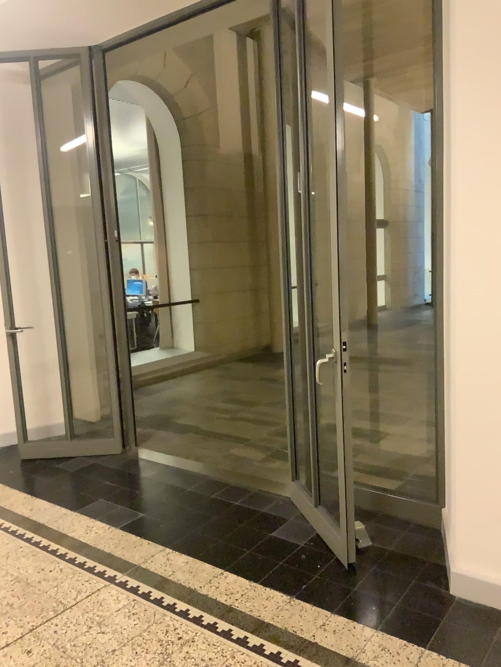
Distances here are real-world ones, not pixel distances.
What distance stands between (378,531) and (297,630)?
88cm

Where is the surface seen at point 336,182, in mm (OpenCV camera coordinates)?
(380, -628, 2428)

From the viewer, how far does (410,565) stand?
105 inches

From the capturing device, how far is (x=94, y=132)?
4.11 metres

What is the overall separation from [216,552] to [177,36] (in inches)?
134

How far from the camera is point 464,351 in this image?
91.5 inches

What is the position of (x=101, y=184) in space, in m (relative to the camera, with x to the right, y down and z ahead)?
(-1.11, -1.06, 4.18)

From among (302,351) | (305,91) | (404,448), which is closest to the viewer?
(305,91)

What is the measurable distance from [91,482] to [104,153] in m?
2.39

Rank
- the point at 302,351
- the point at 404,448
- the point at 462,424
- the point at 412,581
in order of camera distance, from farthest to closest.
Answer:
1. the point at 404,448
2. the point at 302,351
3. the point at 412,581
4. the point at 462,424

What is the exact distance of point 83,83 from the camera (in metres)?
4.09

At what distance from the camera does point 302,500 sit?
3.29 meters

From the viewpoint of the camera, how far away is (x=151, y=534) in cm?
310

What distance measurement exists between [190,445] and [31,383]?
142cm

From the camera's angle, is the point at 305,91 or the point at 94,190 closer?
the point at 305,91

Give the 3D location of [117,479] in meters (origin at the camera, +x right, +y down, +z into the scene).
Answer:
(-0.92, 1.07, 3.88)

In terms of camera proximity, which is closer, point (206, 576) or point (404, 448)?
point (206, 576)

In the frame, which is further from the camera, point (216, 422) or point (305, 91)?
point (216, 422)

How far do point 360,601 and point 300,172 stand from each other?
224 cm

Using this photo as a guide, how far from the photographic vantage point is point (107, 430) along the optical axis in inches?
181

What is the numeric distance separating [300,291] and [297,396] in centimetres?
63

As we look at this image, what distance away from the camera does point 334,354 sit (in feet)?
8.43

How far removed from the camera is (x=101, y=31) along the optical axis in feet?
13.2
